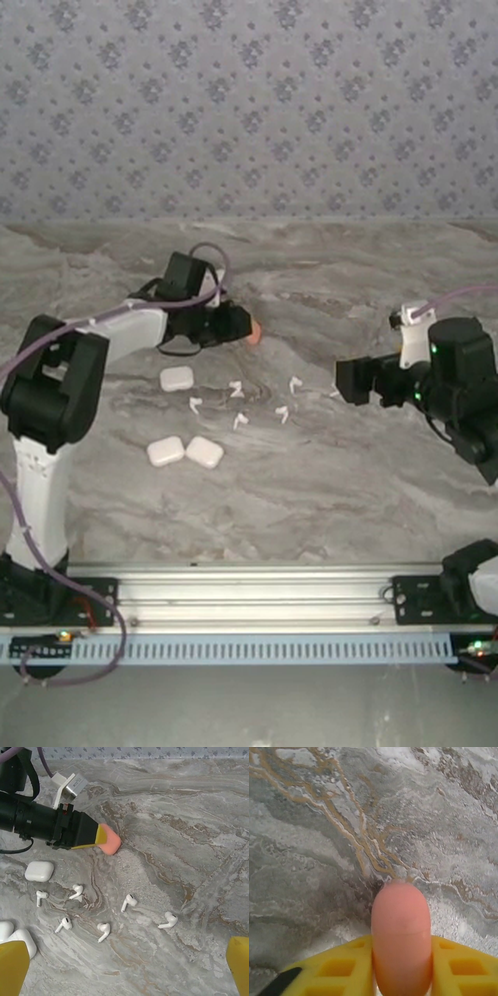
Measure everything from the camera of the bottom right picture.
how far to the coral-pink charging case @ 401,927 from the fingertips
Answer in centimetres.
roughly 2.4 cm
